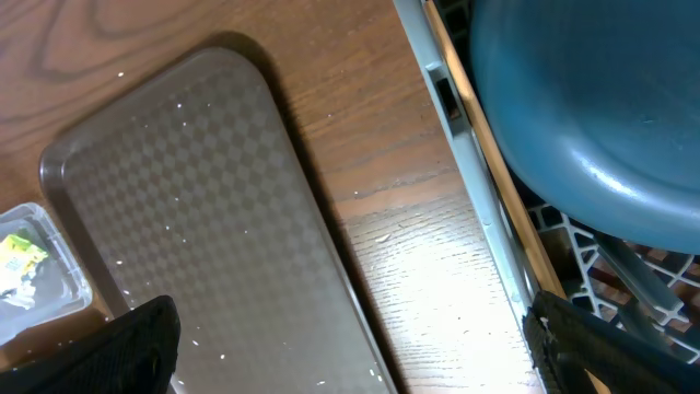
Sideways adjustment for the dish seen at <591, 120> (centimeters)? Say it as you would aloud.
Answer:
Nine centimetres right.
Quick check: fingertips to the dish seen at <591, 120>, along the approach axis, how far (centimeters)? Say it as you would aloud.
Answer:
Six centimetres.
